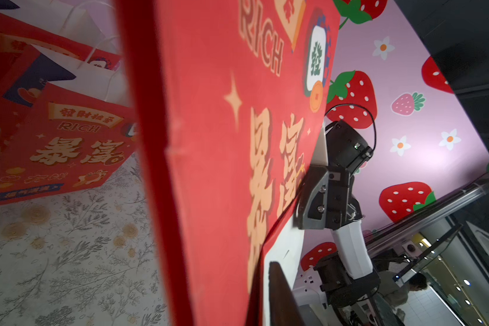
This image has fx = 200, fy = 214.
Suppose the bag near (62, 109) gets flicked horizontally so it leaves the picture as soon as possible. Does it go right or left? left
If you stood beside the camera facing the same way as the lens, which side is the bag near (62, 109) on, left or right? left
